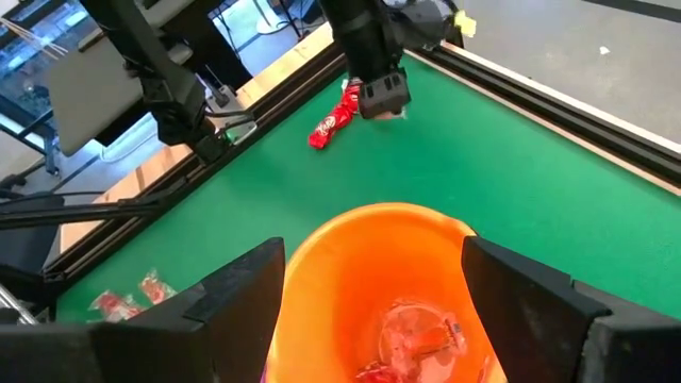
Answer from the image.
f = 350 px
Measured along the approach axis, the fingertips are short of the orange bucket at (372, 278) by 175 mm.
The up/down offset of the orange bucket at (372, 278) from the tool axis, in the end effector's frame, is 130 mm down.
